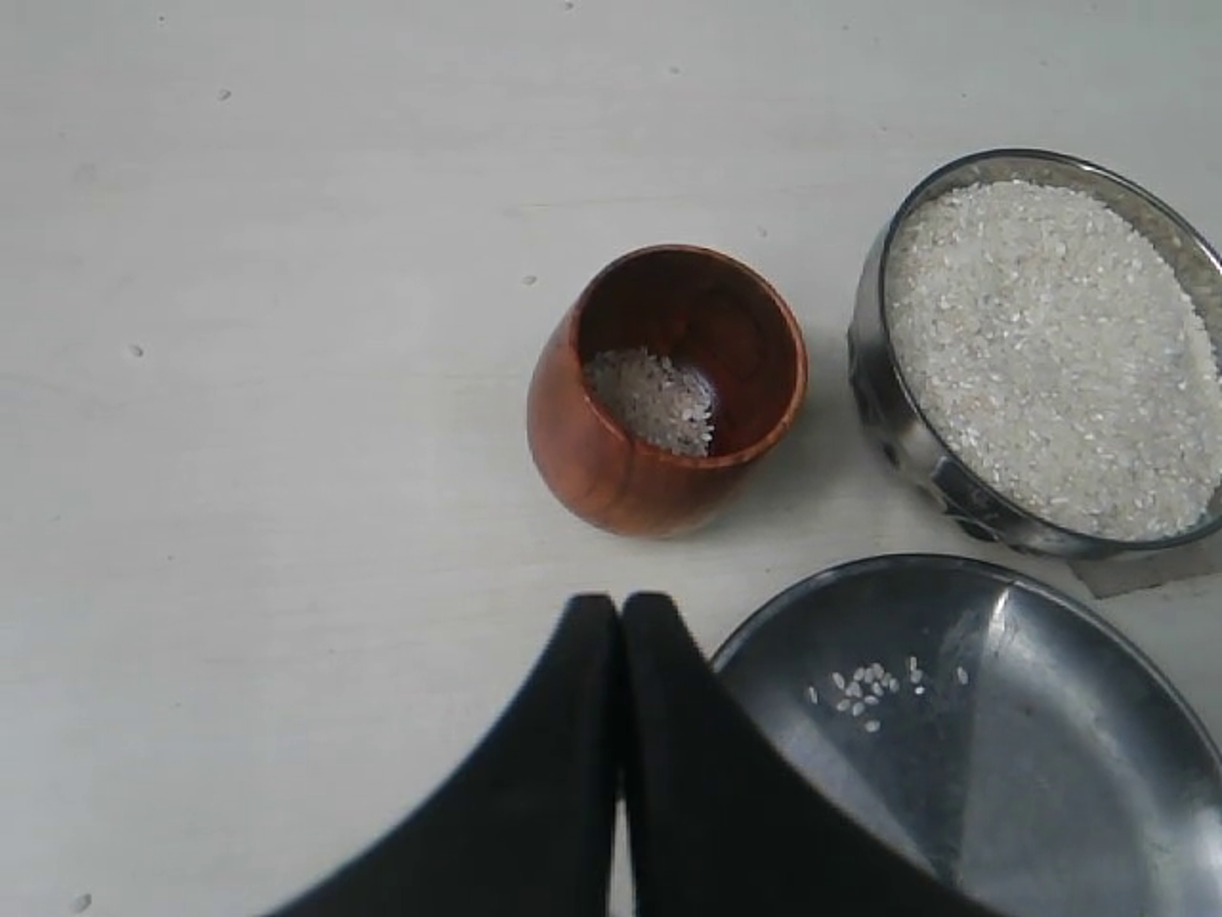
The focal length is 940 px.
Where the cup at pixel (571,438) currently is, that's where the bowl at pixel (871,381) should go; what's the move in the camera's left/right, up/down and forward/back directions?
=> Left by 9.0 cm; down by 1.7 cm; back by 4.2 cm
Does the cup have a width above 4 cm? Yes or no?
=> Yes
